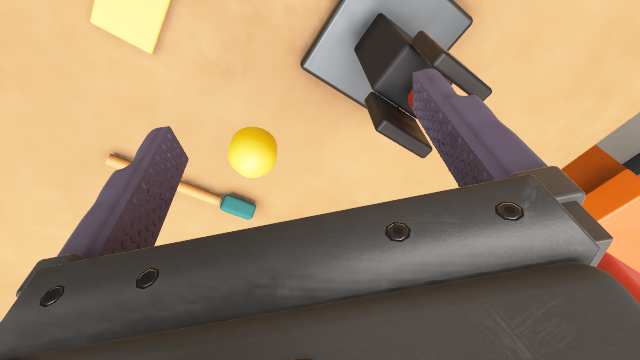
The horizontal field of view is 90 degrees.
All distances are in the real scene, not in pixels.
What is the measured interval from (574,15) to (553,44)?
0.032 metres

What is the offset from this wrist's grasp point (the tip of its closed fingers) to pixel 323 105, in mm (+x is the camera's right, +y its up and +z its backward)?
(17, 63, -247)

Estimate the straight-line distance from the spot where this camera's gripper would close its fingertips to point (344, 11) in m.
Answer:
0.217

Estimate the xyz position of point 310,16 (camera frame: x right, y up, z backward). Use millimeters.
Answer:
(-10, 169, -331)

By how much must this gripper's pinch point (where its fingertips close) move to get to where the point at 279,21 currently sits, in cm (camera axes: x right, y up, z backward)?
(-3.0, 13.5, -18.3)

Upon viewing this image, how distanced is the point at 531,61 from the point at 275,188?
0.365 meters

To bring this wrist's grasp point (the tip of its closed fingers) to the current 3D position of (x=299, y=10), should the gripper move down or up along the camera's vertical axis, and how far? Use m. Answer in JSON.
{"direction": "up", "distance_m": 0.144}

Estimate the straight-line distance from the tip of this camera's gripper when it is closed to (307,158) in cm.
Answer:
29.7

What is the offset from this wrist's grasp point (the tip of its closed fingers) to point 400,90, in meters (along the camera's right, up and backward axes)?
(0.078, 0.044, -0.112)

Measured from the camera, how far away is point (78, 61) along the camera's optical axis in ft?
1.126

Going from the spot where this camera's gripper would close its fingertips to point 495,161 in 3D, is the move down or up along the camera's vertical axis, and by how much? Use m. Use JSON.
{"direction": "down", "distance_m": 0.024}

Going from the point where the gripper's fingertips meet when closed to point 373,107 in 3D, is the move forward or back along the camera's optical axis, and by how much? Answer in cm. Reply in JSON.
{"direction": "forward", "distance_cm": 9.8}

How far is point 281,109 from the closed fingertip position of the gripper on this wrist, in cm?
25.6

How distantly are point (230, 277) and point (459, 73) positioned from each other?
7.98 inches

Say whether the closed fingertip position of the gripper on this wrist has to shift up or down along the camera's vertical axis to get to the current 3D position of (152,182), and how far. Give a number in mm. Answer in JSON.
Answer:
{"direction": "down", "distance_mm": 30}

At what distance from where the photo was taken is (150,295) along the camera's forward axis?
0.061 meters

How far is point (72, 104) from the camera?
14.69 inches

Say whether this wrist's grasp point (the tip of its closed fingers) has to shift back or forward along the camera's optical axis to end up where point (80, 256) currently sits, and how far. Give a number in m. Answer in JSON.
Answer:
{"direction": "back", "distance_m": 0.060}

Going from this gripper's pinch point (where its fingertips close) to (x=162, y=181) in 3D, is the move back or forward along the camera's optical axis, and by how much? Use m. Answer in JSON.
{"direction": "back", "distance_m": 0.018}

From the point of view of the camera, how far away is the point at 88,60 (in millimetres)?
343
